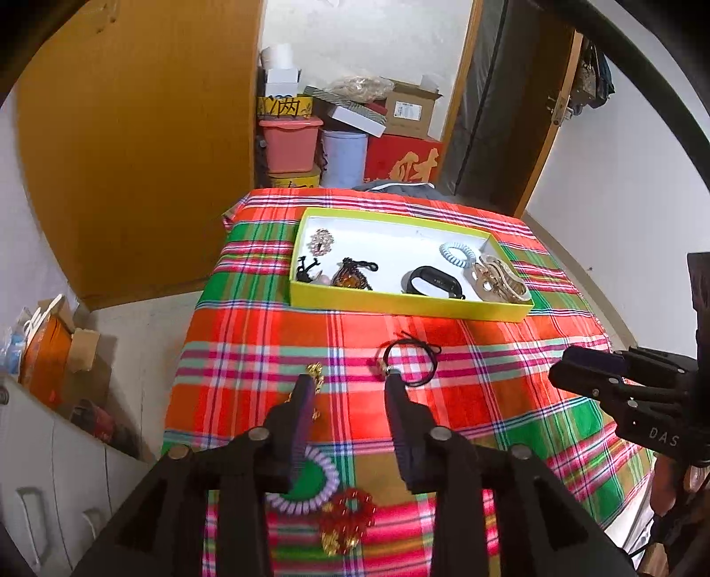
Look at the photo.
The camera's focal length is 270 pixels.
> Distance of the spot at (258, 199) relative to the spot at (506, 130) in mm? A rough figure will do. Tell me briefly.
Around 2028mm, point to point.
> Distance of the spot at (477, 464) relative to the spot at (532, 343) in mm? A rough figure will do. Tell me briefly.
Around 281mm, point to point.
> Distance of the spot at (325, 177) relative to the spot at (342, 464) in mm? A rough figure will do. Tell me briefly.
Around 1076mm, point to point.
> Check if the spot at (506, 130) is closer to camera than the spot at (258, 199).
nope
